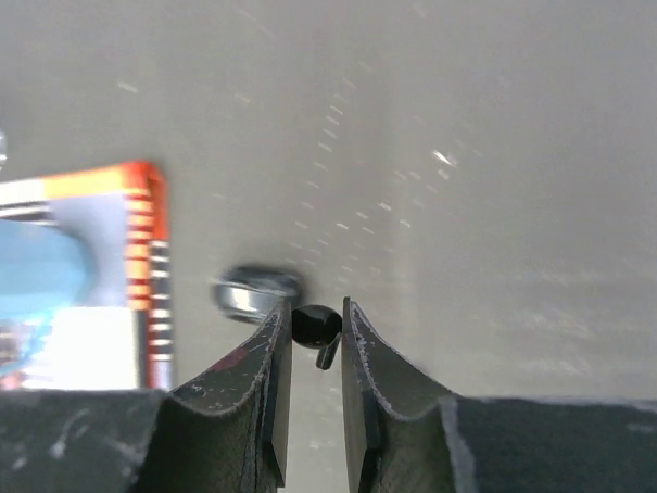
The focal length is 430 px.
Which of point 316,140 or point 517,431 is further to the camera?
point 316,140

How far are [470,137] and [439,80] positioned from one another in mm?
45

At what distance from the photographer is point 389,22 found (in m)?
0.301

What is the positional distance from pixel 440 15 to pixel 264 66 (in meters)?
0.133

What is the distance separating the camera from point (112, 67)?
375 millimetres

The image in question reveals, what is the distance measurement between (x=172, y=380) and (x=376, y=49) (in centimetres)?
29.5

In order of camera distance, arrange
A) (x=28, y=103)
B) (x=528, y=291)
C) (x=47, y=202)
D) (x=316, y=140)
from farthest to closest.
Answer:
(x=28, y=103)
(x=47, y=202)
(x=316, y=140)
(x=528, y=291)

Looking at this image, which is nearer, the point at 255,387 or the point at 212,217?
the point at 255,387

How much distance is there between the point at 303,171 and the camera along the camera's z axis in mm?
314

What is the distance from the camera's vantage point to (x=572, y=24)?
0.265 m

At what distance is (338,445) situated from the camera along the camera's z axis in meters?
0.295

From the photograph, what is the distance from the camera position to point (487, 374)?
26.8 cm

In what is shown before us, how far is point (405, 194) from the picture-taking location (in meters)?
0.290

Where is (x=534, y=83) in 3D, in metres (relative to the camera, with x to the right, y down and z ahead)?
(0.131, -0.104, 0.270)

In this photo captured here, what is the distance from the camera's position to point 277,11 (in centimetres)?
32.9

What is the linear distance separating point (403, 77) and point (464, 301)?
0.158 meters

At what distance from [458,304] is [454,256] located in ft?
0.102

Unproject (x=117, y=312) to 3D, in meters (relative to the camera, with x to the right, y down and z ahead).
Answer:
(-0.176, 0.055, 0.353)

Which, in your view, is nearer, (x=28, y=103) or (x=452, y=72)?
(x=452, y=72)

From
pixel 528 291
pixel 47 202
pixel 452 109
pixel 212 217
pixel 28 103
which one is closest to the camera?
pixel 528 291

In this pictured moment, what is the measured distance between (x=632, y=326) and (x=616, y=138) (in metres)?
0.112

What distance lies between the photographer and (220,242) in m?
0.331

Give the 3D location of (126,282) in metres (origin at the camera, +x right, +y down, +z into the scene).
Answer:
(-0.167, 0.030, 0.350)
